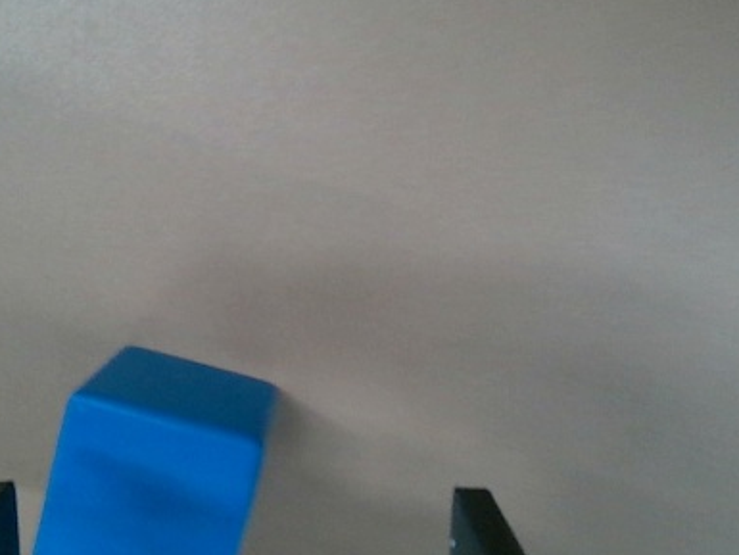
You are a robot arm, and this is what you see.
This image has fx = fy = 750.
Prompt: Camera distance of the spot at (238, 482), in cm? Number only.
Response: 18

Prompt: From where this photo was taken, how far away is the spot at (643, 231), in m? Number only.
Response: 0.22

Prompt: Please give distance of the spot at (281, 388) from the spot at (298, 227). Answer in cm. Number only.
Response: 5

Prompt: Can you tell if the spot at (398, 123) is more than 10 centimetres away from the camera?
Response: Yep.

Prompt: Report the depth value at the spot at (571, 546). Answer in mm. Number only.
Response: 239

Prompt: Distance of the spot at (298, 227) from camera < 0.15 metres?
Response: Nope.

